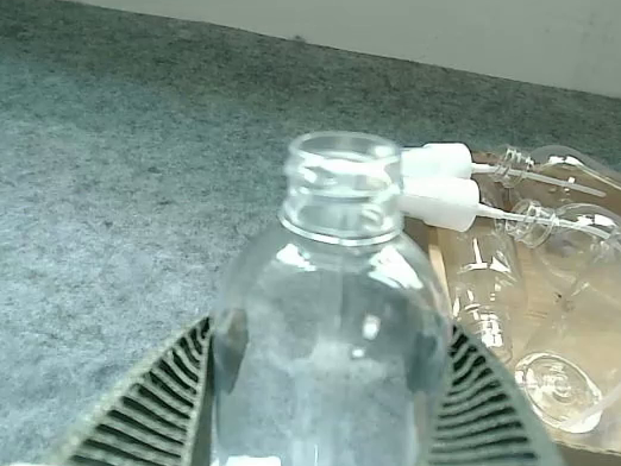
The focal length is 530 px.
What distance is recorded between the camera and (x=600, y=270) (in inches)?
9.33

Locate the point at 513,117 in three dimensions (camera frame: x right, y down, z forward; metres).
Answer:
(0.154, -0.088, 0.406)

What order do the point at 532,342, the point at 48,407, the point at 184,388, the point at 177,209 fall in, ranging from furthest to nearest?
the point at 177,209 > the point at 532,342 > the point at 48,407 > the point at 184,388

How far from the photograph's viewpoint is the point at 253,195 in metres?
0.301

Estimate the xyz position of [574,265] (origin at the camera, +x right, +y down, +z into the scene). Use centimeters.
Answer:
(11.9, 1.5, 24.5)

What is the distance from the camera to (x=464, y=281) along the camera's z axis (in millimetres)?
233

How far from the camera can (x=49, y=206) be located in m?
0.271

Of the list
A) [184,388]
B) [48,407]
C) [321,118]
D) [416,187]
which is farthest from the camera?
[321,118]

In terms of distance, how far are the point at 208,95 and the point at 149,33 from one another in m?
0.094

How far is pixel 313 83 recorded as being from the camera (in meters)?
0.398

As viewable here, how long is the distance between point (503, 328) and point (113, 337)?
16.2 cm

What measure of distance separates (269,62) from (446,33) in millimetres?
146

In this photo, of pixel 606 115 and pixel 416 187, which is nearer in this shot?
pixel 416 187

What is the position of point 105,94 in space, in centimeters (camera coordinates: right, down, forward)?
(-13.4, -9.0, 34.8)

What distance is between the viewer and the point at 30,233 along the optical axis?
0.257 metres

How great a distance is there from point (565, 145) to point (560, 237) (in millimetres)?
177

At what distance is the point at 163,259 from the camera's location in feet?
0.848

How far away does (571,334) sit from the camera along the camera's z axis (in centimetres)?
26.2

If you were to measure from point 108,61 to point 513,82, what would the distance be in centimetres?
31.8

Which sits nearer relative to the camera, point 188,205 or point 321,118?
point 188,205

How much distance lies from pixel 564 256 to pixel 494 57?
253 millimetres

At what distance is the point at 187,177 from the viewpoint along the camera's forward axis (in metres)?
0.303

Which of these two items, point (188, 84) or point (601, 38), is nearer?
point (188, 84)
